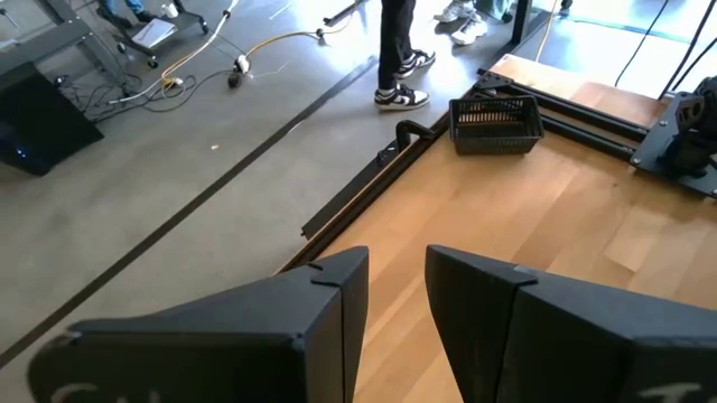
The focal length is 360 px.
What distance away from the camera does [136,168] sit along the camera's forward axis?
241.4 cm

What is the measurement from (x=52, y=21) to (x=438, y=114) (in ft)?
10.841

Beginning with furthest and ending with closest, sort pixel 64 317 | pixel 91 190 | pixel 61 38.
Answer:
pixel 61 38 → pixel 91 190 → pixel 64 317

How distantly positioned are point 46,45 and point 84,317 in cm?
224.0

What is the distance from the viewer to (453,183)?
2.183ft

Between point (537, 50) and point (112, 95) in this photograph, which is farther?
point (112, 95)

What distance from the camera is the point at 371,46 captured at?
2785mm

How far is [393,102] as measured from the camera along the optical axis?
2.187 metres

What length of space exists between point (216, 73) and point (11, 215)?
1.721 meters

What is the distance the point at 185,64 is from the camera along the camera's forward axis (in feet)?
10.508

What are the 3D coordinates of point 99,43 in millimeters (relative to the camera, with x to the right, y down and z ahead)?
(-2241, -1391, 3065)

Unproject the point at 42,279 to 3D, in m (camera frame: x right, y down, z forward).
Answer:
(-1.745, 0.404, 1.960)

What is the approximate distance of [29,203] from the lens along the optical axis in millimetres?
2391

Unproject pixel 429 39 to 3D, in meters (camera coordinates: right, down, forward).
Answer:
(0.495, -1.198, 2.607)

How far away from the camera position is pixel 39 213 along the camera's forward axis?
2.315 m

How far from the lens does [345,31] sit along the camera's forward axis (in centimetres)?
300.4

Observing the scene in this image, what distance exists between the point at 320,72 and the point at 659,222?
8.181ft

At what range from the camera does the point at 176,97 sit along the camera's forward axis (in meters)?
2.879

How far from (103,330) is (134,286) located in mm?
2124

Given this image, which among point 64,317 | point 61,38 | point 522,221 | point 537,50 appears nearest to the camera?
point 522,221

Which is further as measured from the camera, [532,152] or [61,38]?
[61,38]

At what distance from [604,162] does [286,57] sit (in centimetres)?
275.8
